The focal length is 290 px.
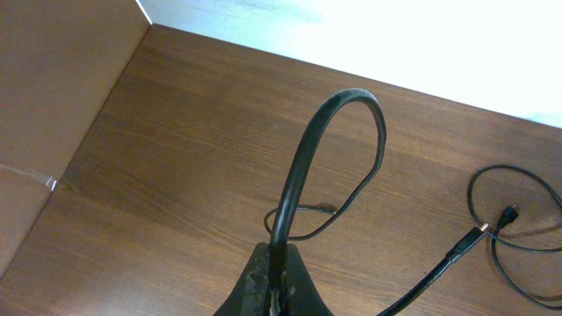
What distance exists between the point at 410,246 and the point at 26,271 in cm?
69.1

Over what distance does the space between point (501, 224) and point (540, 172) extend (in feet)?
0.455

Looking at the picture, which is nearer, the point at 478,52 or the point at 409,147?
the point at 478,52

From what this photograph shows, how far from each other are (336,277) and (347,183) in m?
0.172

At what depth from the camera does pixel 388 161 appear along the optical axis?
559 mm

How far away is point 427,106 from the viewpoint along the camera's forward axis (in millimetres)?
596

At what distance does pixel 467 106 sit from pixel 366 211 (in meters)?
0.318

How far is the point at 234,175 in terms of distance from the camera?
1.832ft

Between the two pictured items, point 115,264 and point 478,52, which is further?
point 115,264

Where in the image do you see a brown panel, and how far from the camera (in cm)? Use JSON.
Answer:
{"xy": [53, 105], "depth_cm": 50.8}

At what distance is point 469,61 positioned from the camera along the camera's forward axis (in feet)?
1.613

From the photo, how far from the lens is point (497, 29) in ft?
1.387

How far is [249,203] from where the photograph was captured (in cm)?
53.9

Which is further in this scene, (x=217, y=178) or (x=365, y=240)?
(x=217, y=178)

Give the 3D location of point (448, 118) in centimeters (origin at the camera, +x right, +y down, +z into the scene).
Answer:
(34.3, -8.5, 58.6)

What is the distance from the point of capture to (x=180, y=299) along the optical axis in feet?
1.598

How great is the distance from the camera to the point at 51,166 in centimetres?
53.9

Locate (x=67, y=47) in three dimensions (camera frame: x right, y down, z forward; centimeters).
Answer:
(-38.3, -19.8, 50.2)
